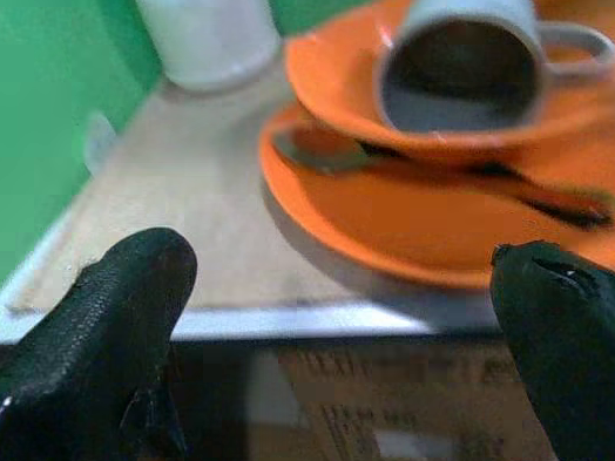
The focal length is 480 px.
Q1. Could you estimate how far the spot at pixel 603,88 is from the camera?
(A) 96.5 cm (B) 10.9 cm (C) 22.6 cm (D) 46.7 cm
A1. (C) 22.6 cm

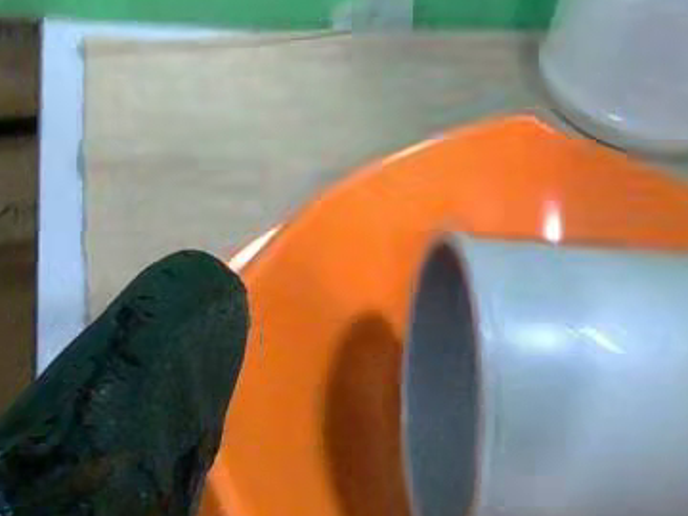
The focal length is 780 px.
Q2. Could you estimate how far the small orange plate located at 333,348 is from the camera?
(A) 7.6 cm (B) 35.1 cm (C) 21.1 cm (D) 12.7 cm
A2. (C) 21.1 cm

